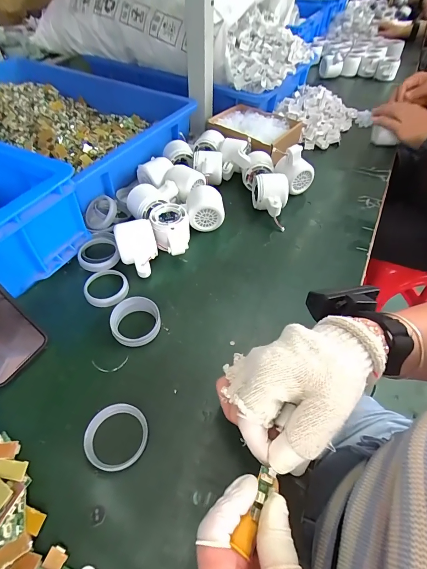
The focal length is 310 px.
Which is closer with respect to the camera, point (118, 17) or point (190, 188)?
point (190, 188)

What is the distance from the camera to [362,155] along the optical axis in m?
0.736

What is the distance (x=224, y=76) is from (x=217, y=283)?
22.14 inches

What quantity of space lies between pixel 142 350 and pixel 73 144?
1.548 ft

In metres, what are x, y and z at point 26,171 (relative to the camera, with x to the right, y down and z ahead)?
(-0.259, -0.156, 0.423)

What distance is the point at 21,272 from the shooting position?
403mm

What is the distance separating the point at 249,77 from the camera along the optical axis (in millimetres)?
691

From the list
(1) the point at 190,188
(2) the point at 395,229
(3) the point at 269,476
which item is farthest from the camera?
(2) the point at 395,229

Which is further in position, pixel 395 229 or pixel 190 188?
pixel 395 229

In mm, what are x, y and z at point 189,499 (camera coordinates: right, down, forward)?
(-21, 192, 273)

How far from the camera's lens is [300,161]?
52.9 cm

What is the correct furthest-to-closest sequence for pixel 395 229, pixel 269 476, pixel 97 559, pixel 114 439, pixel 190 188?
pixel 395 229 → pixel 190 188 → pixel 114 439 → pixel 97 559 → pixel 269 476

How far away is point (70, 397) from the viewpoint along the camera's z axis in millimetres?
332

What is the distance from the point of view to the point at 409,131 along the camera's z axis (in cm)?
68.5

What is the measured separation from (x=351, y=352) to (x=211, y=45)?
0.679m

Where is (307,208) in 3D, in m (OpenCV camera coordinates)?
(0.168, -0.136, 0.548)

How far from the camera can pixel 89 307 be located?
16.06 inches

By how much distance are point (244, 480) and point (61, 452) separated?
18.7 cm

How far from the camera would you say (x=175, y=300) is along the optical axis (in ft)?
1.363

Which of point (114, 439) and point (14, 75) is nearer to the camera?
point (114, 439)

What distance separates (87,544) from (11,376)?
18.5 centimetres

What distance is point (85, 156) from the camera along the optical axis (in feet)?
1.846

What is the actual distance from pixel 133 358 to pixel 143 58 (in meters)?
0.778
